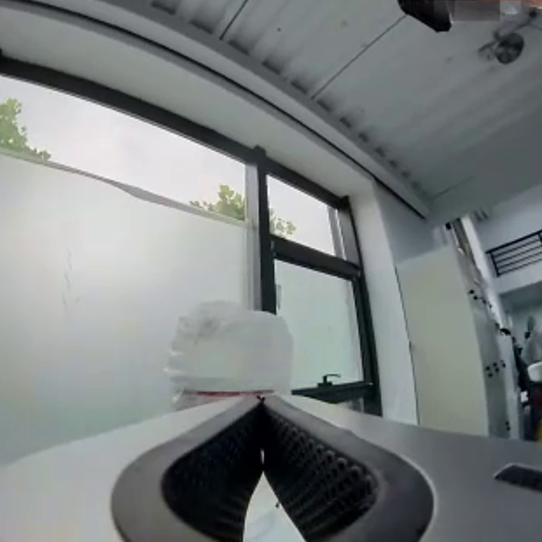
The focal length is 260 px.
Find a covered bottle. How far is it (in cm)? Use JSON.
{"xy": [226, 355], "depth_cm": 45.8}
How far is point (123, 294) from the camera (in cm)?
96.4
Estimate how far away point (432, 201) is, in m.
2.648
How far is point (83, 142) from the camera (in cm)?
104.2
